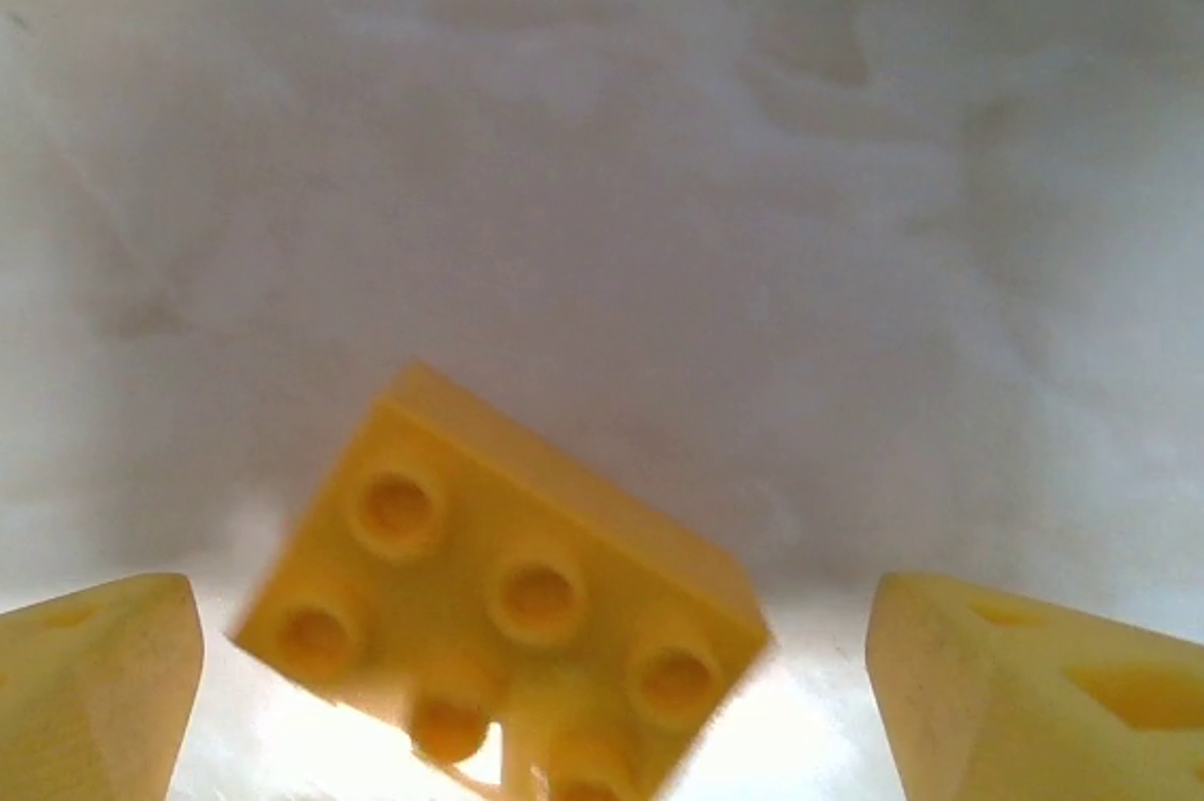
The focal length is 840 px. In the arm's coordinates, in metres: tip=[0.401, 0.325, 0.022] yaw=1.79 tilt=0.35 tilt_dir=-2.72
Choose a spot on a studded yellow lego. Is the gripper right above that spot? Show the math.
Studded yellow lego: pixel (497, 597)
Where the gripper would land: (534, 615)
Error right in the image ≈ -0.002 m
Error up in the image ≈ 0.008 m
Image right, in the arm's axes = (cos(yaw), sin(yaw)) = (cos(1.79), sin(1.79)) = (-0.217, 0.976)
Image up, in the arm's axes = (-sin(yaw), cos(yaw)) = (-0.976, -0.217)
Move = error right × image right + error up × image up = -0.002 × (-0.217, 0.976) + 0.008 × (-0.976, -0.217) = (-0.007, -0.004) m
Goal = tip + move = (0.401, 0.325) + (-0.007, -0.004) = (0.394, 0.321) m
Length of the move = √((-0.007)² + (-0.004)²) = 0.008 m
Lined up (within 0.02 m)? 0.008 < 0.02, so yes
